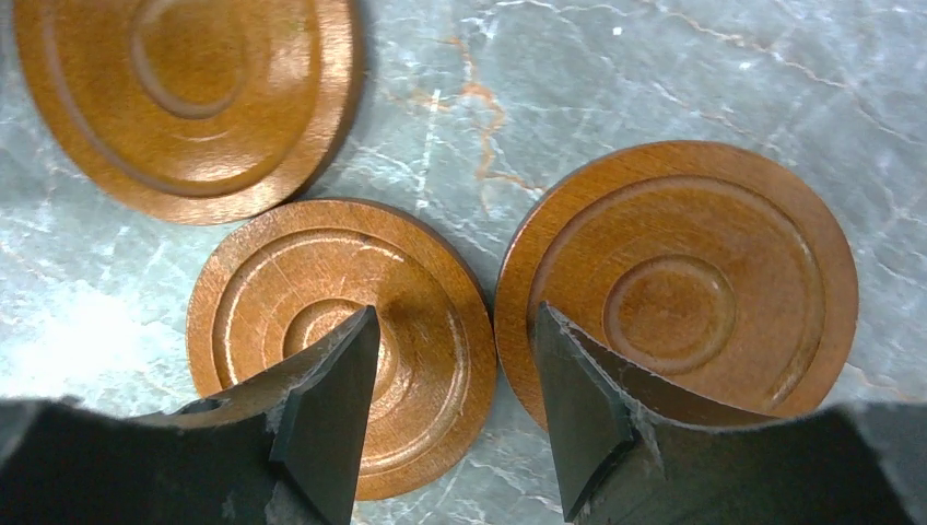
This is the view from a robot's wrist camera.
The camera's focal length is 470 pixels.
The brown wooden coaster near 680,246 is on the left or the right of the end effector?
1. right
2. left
1

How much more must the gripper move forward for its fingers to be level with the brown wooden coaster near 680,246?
1.4 cm

